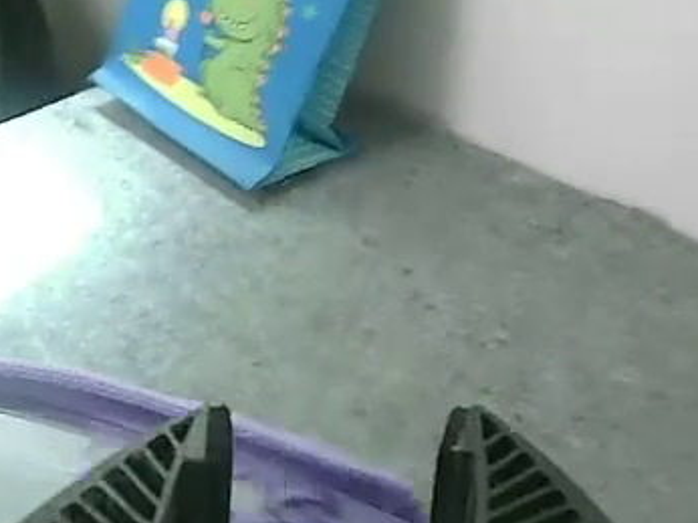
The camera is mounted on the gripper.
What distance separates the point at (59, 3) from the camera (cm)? 91.8 centimeters
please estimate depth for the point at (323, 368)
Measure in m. 0.427 meters
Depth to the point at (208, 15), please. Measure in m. 0.566 meters
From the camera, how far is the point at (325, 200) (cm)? 53.3 centimeters
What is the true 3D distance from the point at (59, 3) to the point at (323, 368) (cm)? 64.9 centimeters
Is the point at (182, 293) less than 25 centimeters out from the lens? no
